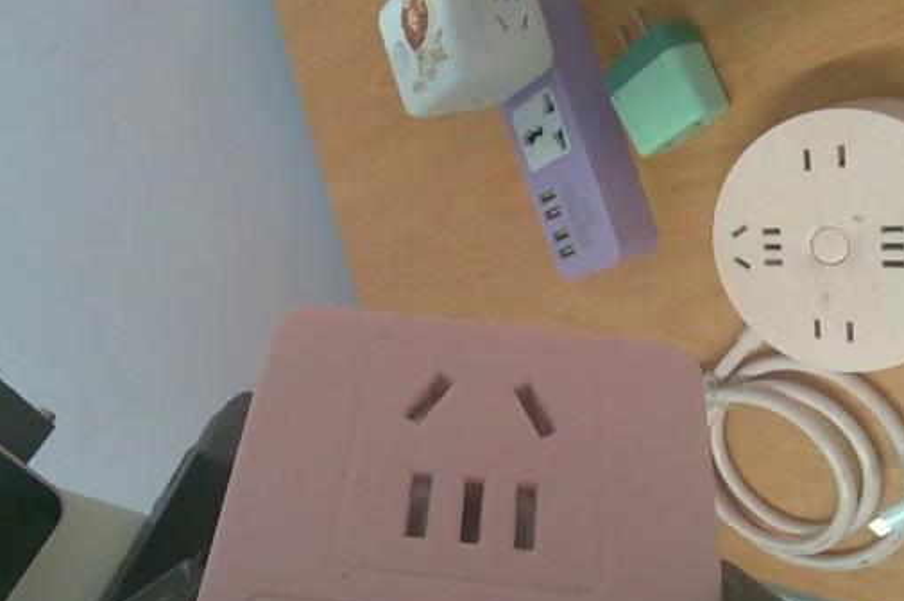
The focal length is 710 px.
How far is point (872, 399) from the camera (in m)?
0.29
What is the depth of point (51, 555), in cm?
15.7
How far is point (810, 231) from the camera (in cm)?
26.7
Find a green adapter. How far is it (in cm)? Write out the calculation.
Position in the image: (665, 86)
Opposite edges: (643, 36), (685, 137)
Size in pixels = √((685 − 643)² + (137 − 36)²) = 109 px
Actual size ≈ 4.7 cm
Distance from the camera = focal length × actual size / size in pixels = 710 × 4.7 / 109 = 30.6 cm
